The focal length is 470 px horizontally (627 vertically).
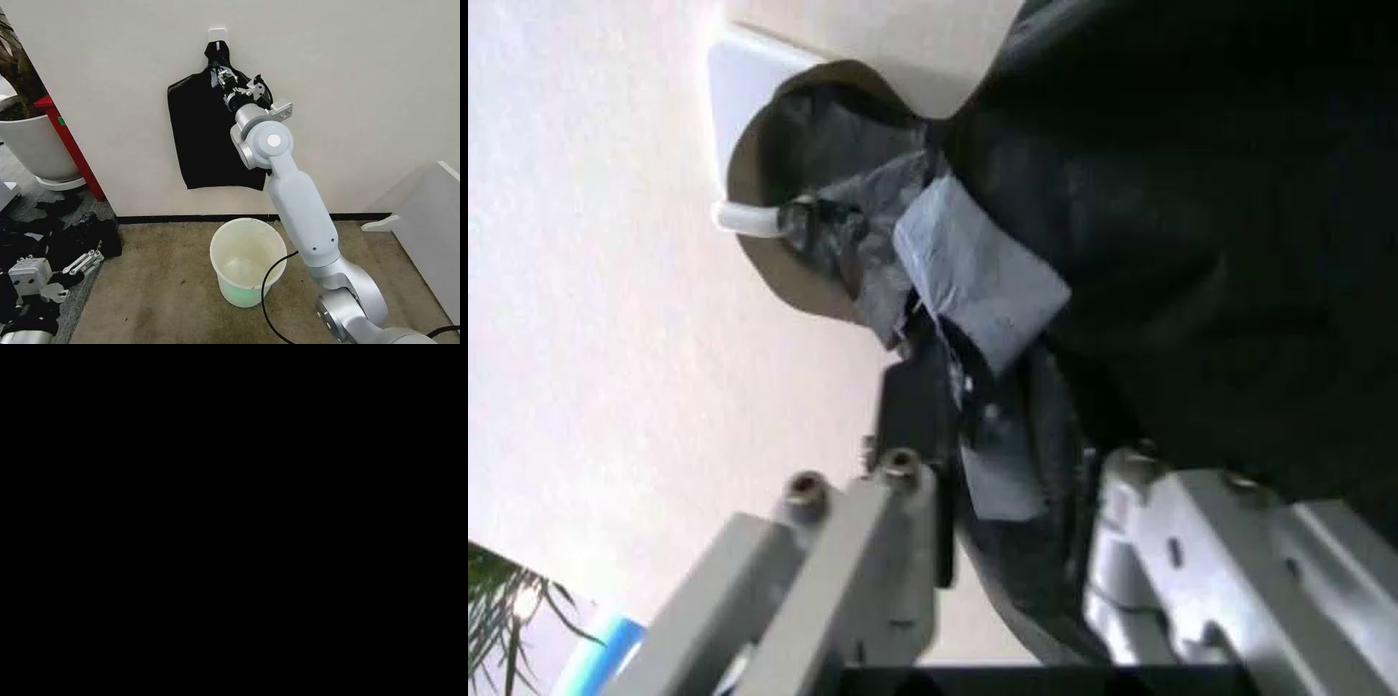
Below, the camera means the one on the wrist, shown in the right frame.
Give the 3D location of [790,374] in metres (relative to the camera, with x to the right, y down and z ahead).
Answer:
(-0.071, 0.010, 0.242)

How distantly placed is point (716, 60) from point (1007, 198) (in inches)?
4.78

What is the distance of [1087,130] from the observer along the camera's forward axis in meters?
0.12

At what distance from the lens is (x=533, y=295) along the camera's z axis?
27.1 cm

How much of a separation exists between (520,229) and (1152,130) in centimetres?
30.1

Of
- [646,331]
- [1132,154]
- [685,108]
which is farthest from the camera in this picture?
[646,331]

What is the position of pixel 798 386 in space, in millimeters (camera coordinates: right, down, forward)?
(-67, 14, 245)

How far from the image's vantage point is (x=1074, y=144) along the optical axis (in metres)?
0.12

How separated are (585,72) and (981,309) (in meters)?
0.18

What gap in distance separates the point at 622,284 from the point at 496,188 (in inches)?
2.69

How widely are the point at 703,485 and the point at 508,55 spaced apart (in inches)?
8.20

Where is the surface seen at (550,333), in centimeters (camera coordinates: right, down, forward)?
(-23.1, -0.7, 28.6)

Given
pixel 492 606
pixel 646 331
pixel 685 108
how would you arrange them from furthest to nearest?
pixel 492 606, pixel 646 331, pixel 685 108

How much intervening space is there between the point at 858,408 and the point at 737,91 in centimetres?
12.0

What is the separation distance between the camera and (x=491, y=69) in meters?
0.20

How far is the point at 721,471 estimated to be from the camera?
0.31 meters

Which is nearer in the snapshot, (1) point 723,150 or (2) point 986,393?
(2) point 986,393

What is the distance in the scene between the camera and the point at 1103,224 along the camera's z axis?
12.3 centimetres

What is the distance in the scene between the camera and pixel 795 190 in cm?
14.3

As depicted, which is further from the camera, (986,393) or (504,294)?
(504,294)

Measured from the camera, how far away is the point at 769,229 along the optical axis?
0.466 ft

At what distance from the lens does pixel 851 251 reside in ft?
0.45
